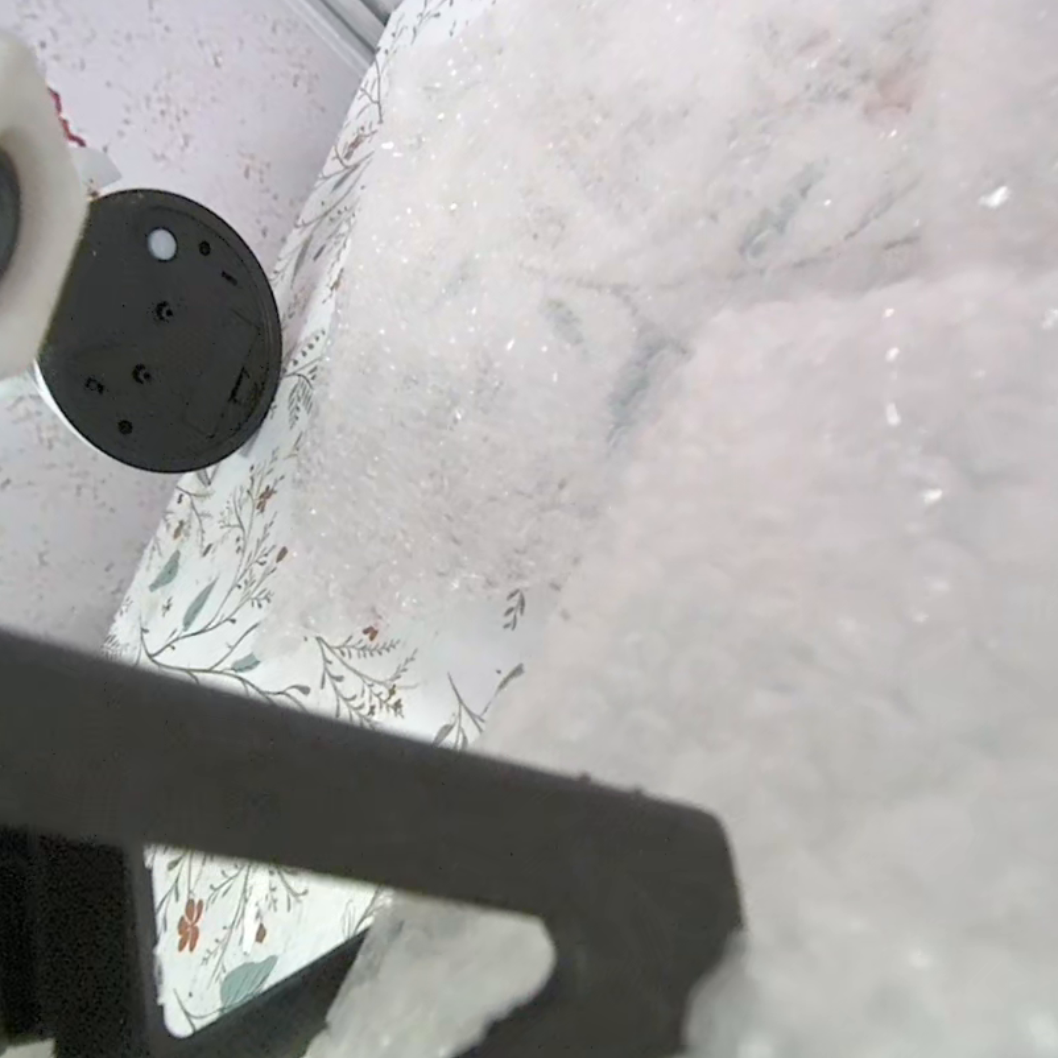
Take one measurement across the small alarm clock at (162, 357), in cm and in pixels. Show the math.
Actual size: about 11.9 cm
Opposite edges: (125, 465), (213, 211)
Size in the image = sqrt((213 - 125)^2 + (465 - 211)^2) = 269 px
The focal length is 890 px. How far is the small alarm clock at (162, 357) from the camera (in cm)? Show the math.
Distance = focal length * actual size / size in the image = 890 * 11.9 / 269 = 39.4 cm
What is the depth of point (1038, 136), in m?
0.185
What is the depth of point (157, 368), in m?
0.414
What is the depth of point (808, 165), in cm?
23.2
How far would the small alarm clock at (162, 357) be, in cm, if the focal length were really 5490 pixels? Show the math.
Distance = focal length * actual size / size in the image = 5490 * 11.9 / 269 = 242.9 cm
